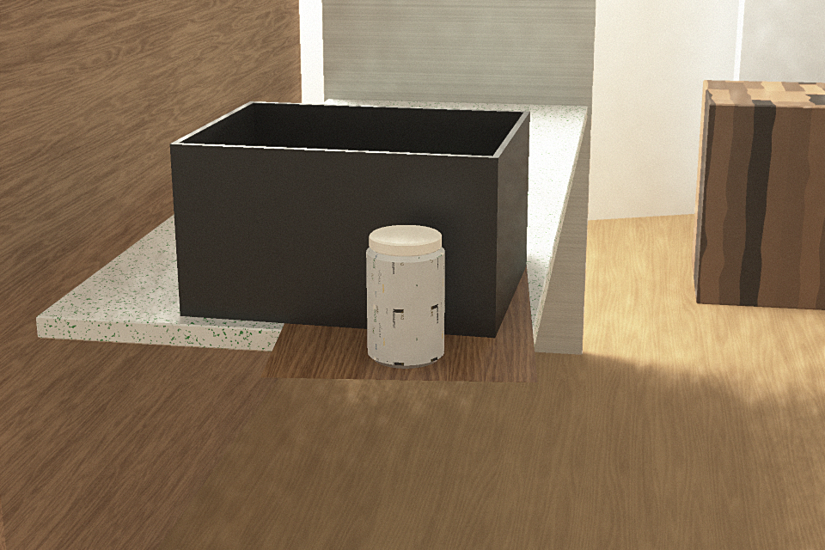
**Does the jar at (406, 296) fall at a range of less than 0.64 m from the camera?
[A] Yes
[B] No**
B

**Measure the straight-line distance from the jar at (406, 296) to the spot at pixel (482, 366).
[A] 0.12 m
[B] 0.26 m**
A

**What distance separates the spot at pixel (355, 309) from the camera?
[A] 2.83 m
[B] 1.58 m
[C] 9.05 m
[D] 5.06 m**
B

**What's the camera's distance to the spot at pixel (365, 246)?
[A] 0.87 m
[B] 1.56 m**
B

**Which is at a greater distance from the camera, the spot at pixel (240, 234) or the spot at pixel (696, 168)?
[A] the spot at pixel (696, 168)
[B] the spot at pixel (240, 234)**
A

**Which one is closer up, the spot at pixel (482, 366) or the spot at pixel (760, 477)?
[A] the spot at pixel (482, 366)
[B] the spot at pixel (760, 477)**
A

